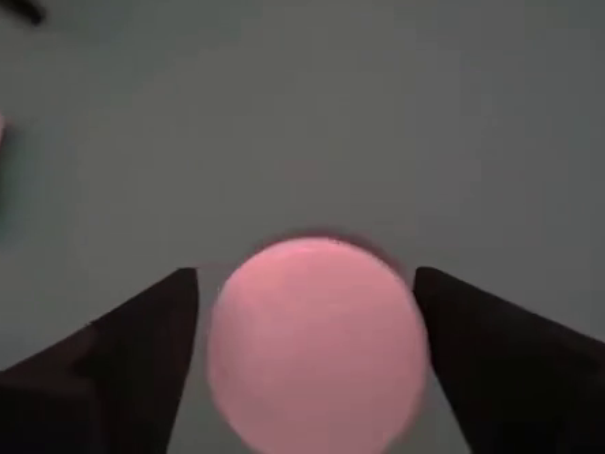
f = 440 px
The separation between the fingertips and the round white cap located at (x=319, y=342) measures 0.5 inches.
